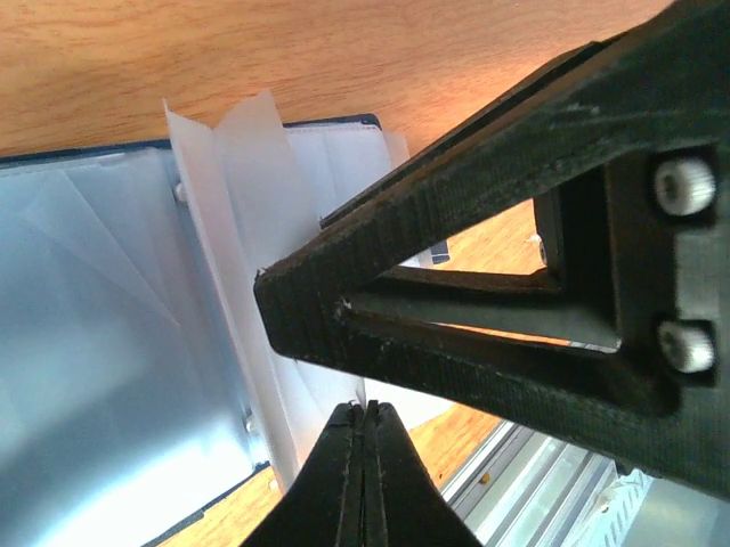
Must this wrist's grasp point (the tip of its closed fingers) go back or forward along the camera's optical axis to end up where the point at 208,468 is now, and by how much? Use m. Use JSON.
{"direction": "forward", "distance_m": 0.027}

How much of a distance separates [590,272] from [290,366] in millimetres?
76

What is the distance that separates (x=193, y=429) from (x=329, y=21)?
0.14 meters

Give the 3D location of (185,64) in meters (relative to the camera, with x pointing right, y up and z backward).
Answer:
(-0.050, 0.058, -0.126)

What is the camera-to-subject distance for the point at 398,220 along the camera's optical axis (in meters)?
0.07

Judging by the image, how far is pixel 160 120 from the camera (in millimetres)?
122

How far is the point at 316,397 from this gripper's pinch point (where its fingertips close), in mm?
31

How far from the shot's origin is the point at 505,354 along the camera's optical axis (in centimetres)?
7.1

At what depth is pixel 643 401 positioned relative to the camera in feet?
0.21

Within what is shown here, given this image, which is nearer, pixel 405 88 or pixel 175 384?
pixel 175 384

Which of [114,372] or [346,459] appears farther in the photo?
[114,372]

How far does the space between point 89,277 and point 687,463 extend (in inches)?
4.71

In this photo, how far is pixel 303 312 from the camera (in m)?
0.07

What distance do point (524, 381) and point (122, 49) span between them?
0.12 metres

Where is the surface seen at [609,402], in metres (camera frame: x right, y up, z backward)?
(0.036, -0.019, -0.064)

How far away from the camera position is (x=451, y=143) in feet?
0.30

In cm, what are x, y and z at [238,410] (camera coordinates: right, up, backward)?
(-3.5, -4.0, -12.8)

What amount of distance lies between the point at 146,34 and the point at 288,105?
45 mm

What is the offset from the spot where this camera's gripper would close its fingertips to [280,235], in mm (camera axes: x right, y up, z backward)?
(-21, 42, -15)

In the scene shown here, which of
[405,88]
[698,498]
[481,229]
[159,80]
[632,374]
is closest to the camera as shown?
[632,374]

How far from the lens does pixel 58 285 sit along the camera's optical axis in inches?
3.96

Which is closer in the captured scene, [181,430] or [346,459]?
[346,459]

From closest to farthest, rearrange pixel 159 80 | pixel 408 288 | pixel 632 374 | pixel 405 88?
pixel 632 374
pixel 408 288
pixel 159 80
pixel 405 88

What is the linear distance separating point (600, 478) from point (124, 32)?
351 mm

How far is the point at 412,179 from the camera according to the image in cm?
6.5

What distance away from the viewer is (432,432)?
196mm

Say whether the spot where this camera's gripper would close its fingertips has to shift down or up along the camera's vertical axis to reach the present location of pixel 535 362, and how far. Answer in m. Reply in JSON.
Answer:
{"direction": "up", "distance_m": 0.019}
